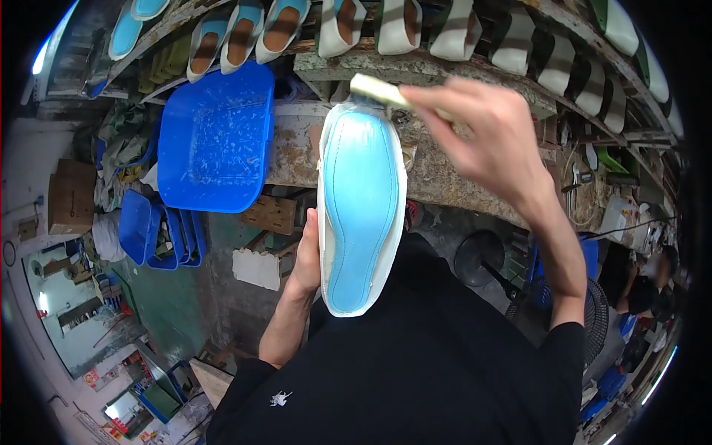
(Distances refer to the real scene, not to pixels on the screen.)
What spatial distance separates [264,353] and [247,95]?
0.863 m

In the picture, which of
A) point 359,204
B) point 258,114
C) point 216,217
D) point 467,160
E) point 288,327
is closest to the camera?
point 467,160

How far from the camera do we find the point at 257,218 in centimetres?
114.5

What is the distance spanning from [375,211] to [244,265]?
1164mm

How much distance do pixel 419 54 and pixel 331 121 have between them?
0.366m

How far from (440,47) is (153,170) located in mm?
1444

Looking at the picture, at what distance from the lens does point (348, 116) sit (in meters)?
0.207

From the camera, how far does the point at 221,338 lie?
1979mm

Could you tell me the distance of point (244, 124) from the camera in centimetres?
76.5

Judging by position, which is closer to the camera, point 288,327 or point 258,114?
point 288,327

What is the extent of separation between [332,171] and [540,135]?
809 millimetres

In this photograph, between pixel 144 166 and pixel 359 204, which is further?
pixel 144 166

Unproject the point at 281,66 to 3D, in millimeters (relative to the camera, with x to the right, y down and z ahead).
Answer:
(-237, -566, 651)

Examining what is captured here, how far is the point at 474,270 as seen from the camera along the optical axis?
1374mm

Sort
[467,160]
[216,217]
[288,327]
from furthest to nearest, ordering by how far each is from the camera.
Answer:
[216,217]
[288,327]
[467,160]

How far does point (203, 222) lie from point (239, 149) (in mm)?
1247

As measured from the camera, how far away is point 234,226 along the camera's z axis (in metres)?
1.687

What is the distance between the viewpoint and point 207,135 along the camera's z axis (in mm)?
808

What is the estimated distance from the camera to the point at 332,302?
28.3 centimetres

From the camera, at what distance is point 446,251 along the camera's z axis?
57.04 inches

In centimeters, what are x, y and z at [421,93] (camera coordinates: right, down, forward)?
(6.2, -10.9, 16.1)

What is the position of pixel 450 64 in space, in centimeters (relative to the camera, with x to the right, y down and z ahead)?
(23.0, -35.7, 38.1)
